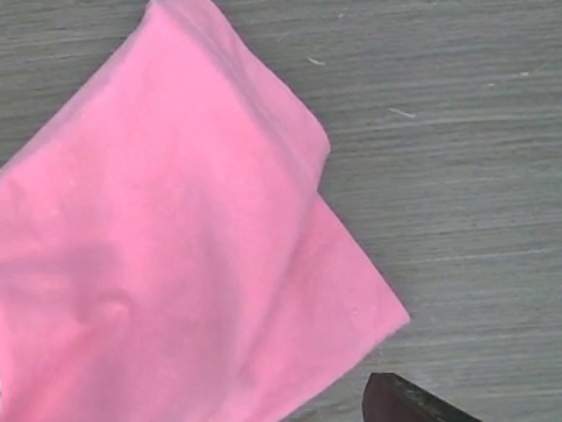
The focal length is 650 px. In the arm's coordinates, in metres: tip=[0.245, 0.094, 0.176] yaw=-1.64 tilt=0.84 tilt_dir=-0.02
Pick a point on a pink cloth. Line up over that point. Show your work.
Pink cloth: at (161, 289)
Spot straight below the gripper: (199, 336)
Offset right in the image: about -0.017 m
Offset up in the image: about 0.020 m
Image right, in the arm's axes = (cos(yaw), sin(yaw)) = (cos(-1.64), sin(-1.64)) = (-0.069, -0.998)
Image up, in the arm's axes = (-sin(yaw), cos(yaw)) = (0.998, -0.069)
Move = offset right * image right + offset up * image up = -0.017 * (-0.069, -0.998) + 0.020 * (0.998, -0.069) = (0.021, 0.016) m
New position = tip + move = (0.245, 0.094) + (0.021, 0.016) = (0.266, 0.110) m
Length of the move = sqrt(0.021^2 + 0.016^2) = 0.026 m
Lined up already (within 0.02 m)? 0.026 >= 0.02, so no
